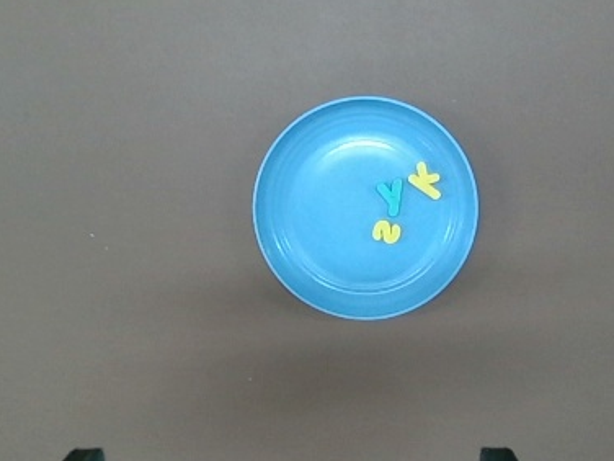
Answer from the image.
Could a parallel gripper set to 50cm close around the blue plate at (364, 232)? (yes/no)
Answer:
yes
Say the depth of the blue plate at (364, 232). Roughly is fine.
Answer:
58cm
